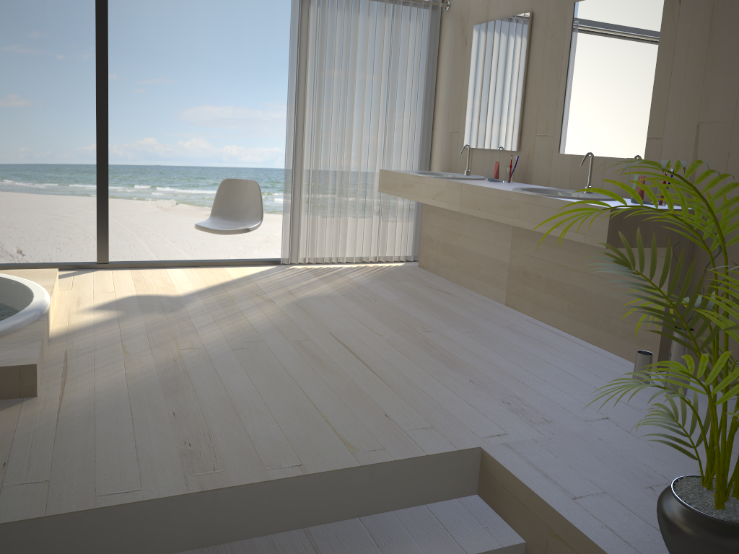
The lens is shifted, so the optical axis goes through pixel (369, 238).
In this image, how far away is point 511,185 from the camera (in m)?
3.82

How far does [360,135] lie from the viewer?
15.9ft

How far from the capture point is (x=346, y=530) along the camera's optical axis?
193cm

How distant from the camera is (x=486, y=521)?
2027 millimetres

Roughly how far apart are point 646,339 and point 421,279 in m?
1.91

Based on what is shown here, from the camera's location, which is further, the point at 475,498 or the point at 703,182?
the point at 703,182

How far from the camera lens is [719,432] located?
1.57 metres

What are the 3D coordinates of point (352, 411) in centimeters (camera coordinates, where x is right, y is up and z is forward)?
(-6, -64, 237)

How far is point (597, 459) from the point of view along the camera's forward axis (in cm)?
212

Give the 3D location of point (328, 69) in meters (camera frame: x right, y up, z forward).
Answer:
(-0.31, 1.25, 4.71)

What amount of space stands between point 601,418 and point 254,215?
2.68 meters

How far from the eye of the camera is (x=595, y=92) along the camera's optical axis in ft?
11.6

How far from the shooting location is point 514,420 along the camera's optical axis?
2.38 meters

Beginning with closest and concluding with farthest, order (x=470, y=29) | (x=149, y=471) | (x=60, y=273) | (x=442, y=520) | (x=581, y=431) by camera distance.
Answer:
(x=149, y=471) < (x=442, y=520) < (x=581, y=431) < (x=60, y=273) < (x=470, y=29)

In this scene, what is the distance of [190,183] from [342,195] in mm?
10302

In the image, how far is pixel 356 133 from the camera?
4871mm

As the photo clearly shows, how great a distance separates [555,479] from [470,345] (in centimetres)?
127

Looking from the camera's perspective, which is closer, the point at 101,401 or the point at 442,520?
the point at 442,520

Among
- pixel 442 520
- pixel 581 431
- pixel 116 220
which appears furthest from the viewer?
pixel 116 220

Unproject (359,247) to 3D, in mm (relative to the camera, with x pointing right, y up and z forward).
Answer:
(-77, -66, 5019)

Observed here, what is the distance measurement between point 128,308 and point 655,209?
287 centimetres

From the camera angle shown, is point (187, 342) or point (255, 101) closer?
point (187, 342)

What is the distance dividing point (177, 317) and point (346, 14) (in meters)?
2.59
